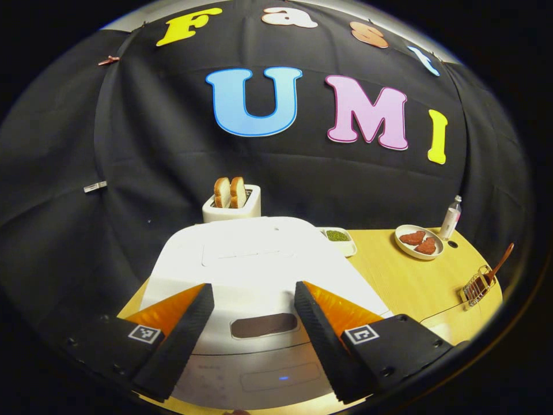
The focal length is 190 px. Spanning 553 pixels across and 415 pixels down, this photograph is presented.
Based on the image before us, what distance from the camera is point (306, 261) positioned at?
233 mm

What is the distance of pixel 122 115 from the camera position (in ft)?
1.462

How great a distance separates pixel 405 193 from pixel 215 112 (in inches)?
31.01

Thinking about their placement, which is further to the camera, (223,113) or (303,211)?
(303,211)

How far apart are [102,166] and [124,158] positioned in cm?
11.5

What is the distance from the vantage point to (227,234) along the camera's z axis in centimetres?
29.9

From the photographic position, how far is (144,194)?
0.571 m

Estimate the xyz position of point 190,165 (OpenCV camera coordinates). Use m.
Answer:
(-0.291, -0.166, 0.566)

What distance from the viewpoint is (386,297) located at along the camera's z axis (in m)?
0.311

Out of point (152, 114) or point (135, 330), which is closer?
point (135, 330)

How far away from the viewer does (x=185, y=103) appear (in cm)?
49.6

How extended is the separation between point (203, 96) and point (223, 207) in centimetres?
45.9

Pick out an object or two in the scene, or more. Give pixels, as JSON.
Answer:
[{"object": "white toaster", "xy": [233, 215]}, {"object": "white rice cooker", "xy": [251, 259]}, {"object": "dark oval latch button", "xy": [264, 325]}]

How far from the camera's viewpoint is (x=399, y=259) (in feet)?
1.444

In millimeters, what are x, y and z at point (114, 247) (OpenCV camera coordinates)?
(-688, 196, 544)

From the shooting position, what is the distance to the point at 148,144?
1.693 feet

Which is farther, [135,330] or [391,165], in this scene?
[391,165]

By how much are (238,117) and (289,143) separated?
19.3cm
